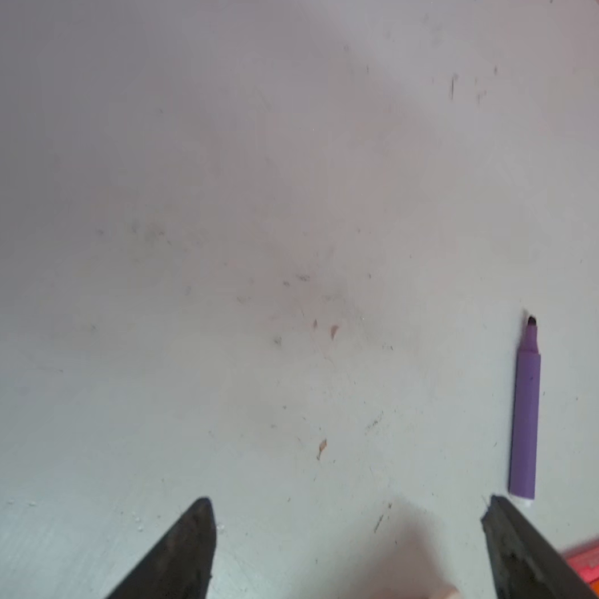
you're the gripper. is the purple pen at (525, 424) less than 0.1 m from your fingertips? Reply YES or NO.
NO
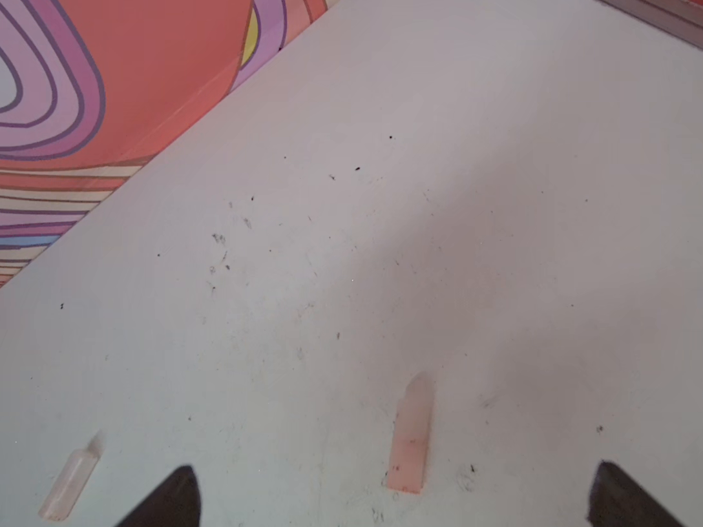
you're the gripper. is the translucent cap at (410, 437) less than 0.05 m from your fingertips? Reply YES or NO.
NO
